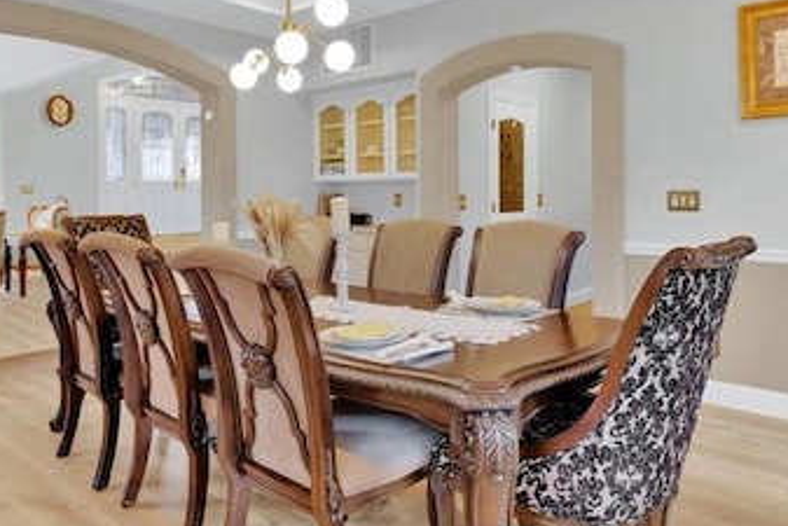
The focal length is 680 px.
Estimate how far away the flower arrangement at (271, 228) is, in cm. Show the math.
Endpoints: (274, 196), (274, 260)
True size ≈ 24.2 cm
Apparent size = 260 - 196 = 64 px
Depth = focal length · true size / apparent size = 680 · 24.2 / 64 = 257.1 cm
